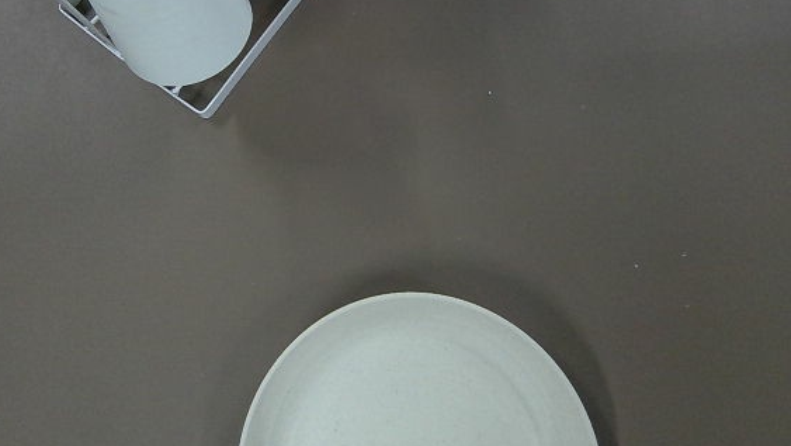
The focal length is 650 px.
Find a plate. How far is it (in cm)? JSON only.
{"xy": [420, 386], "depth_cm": 38.7}
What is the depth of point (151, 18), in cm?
30.5
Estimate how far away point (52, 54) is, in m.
0.454
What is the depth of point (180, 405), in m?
0.396
